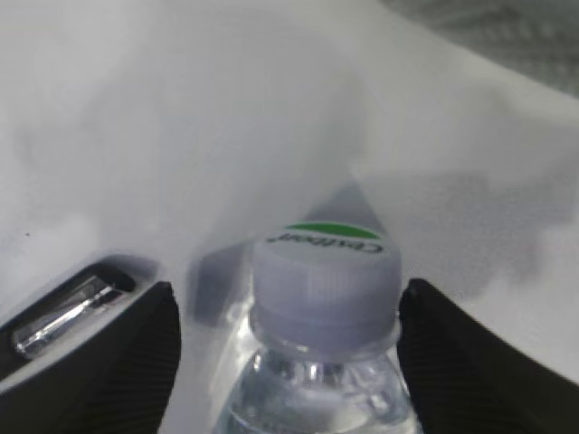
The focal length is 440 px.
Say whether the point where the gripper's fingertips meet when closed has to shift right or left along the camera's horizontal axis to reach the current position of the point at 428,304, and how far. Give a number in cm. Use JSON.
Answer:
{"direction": "right", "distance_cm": 3.2}

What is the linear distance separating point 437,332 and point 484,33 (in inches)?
2.81

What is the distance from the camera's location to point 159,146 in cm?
12.0

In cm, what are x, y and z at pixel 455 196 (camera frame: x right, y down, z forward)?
(4.5, -0.1, 12.3)

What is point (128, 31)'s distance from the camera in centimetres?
11.4

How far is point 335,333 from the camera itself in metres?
0.091

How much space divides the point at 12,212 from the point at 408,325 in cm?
11.1

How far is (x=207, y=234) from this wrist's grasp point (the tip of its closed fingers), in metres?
0.028

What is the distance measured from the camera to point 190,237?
0.126m

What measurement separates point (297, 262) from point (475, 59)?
0.072 m

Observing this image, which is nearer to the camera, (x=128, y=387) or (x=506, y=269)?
(x=128, y=387)

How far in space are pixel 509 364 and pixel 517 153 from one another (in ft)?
0.208

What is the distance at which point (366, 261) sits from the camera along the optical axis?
0.092 metres

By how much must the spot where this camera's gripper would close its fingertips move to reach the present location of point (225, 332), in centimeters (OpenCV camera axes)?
(-1.9, 1.4, 1.1)

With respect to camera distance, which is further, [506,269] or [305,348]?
[506,269]

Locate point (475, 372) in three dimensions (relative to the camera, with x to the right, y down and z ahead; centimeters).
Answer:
(3.1, 3.0, 7.7)

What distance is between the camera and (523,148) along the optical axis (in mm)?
120

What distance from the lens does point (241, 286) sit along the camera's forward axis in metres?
0.129

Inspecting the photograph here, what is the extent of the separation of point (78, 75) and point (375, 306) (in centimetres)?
9.5

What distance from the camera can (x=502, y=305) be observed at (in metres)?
0.129

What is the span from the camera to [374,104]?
0.118 meters

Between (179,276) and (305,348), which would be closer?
(305,348)

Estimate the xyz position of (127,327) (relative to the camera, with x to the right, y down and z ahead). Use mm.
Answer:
(-34, 26, 91)

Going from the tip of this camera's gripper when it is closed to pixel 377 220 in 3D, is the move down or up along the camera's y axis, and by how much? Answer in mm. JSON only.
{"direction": "up", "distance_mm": 20}

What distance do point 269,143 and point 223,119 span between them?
0.014 meters
